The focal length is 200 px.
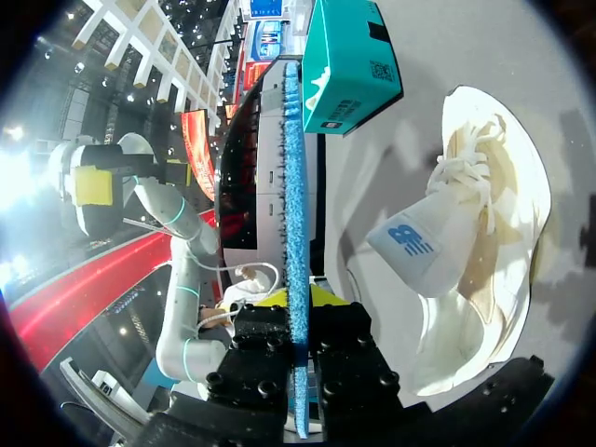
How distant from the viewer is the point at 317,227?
8.809 ft

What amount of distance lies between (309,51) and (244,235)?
2492 mm

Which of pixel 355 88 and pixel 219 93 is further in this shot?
pixel 219 93

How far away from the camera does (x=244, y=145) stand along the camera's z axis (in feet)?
8.250

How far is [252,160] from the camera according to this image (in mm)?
2554

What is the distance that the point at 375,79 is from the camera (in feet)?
0.879

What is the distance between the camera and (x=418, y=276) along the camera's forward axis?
9.2 centimetres

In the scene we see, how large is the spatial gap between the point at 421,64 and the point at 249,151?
8.449ft

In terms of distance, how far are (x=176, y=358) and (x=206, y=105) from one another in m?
7.278

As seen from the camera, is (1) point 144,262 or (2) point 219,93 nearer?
(1) point 144,262

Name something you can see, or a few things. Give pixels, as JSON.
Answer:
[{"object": "shoe", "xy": [466, 250]}, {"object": "insole", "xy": [295, 177]}]

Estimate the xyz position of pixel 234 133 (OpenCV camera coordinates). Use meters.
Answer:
(-0.944, -1.122, 2.477)

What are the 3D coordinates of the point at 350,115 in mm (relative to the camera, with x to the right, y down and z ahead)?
(121, -245, 439)

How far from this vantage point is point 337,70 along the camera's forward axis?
0.257 metres

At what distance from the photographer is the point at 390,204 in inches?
14.48

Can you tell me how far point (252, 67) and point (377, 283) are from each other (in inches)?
280.19

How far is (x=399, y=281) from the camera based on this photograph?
0.330 meters

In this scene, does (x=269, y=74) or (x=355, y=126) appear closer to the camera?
(x=355, y=126)
